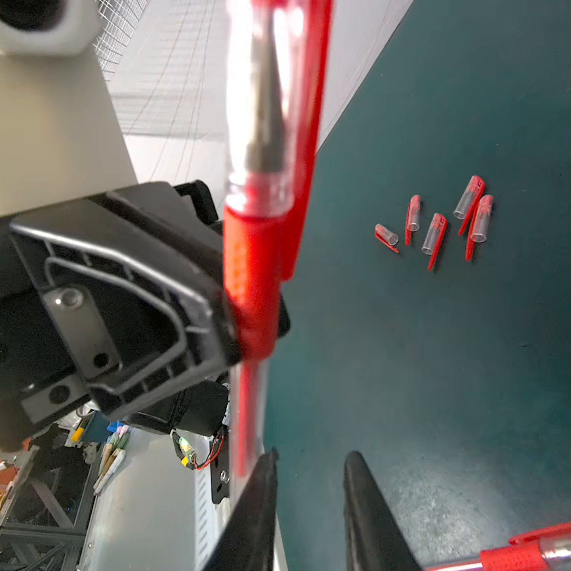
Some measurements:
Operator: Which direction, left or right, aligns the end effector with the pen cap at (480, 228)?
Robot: Right.
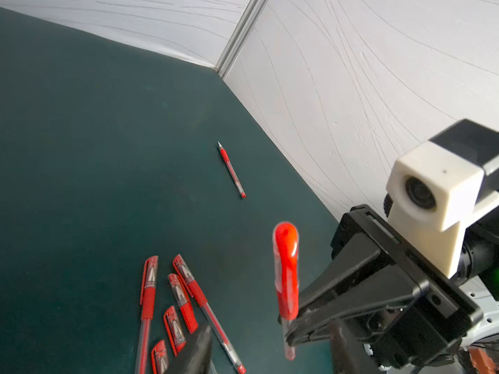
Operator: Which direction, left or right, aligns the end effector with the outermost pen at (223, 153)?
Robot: Left.
